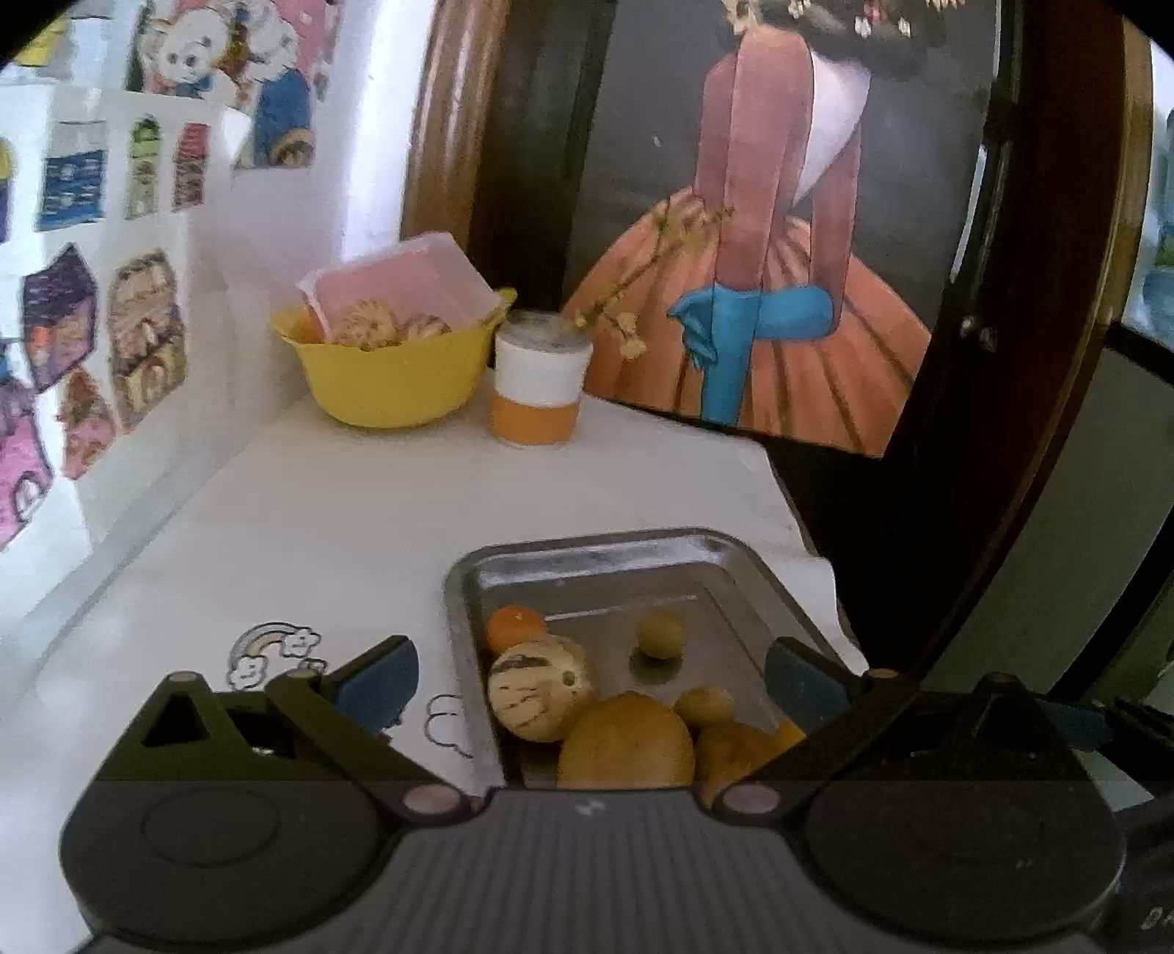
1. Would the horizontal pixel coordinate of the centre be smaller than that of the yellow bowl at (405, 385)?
no
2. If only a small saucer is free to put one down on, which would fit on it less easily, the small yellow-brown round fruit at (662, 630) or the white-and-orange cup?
the white-and-orange cup
